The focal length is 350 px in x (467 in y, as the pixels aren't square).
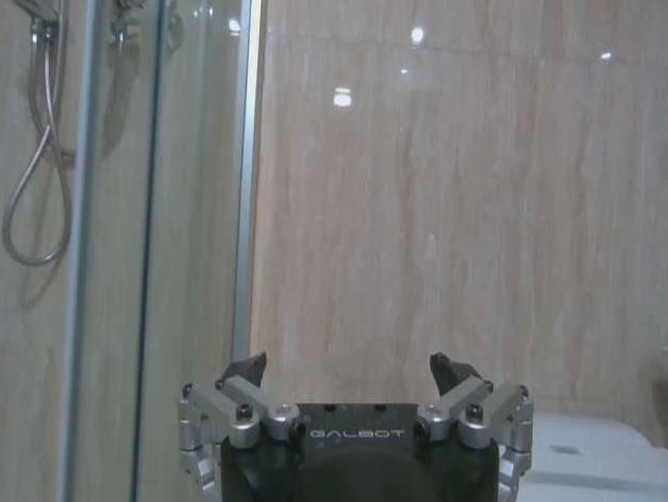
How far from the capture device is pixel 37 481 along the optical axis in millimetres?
752

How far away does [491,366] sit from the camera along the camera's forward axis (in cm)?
77.9

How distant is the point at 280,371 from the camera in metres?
0.779

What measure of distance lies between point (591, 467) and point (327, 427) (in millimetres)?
569

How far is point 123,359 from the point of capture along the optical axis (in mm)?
394

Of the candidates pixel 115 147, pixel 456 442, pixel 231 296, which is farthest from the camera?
pixel 231 296

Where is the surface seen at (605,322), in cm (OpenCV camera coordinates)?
(61.9, 12.3, 77.3)

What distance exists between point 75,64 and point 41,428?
2.062 feet

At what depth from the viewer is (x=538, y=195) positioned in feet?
2.576

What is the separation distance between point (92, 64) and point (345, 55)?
1.925 feet

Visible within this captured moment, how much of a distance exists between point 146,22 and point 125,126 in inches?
3.84

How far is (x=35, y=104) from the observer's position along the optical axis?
797 mm

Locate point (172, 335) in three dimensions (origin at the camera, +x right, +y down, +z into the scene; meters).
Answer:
(-0.235, 0.092, 0.494)

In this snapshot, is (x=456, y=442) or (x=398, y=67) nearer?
(x=456, y=442)

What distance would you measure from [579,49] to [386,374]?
2.391ft

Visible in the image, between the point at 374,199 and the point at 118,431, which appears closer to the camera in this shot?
the point at 118,431

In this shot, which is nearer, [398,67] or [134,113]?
[134,113]

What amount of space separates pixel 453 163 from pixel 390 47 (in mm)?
259

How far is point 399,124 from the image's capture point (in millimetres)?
804

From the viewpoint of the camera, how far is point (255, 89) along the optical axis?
0.773 m

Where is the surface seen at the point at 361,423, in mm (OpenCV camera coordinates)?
(11, 52, 138)

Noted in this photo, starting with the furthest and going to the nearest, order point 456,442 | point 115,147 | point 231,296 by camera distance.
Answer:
point 231,296 > point 115,147 > point 456,442

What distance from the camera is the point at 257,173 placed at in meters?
0.795
